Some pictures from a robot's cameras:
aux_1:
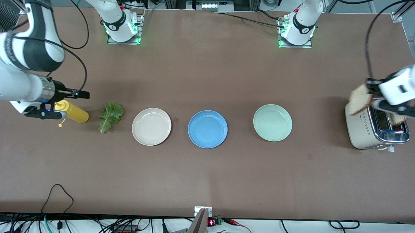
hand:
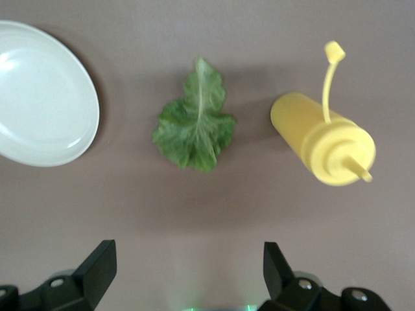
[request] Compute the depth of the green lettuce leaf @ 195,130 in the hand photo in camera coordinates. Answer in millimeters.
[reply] 376 millimeters
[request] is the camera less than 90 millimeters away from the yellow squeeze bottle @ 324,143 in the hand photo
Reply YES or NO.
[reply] NO
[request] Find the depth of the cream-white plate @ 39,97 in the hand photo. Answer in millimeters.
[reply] 364 millimeters
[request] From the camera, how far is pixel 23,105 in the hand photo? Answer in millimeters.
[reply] 368 millimeters
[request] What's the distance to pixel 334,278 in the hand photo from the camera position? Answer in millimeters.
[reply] 543 millimeters
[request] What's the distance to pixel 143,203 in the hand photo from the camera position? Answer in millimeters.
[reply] 452 millimeters
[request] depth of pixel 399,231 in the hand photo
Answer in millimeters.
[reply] 489 millimeters
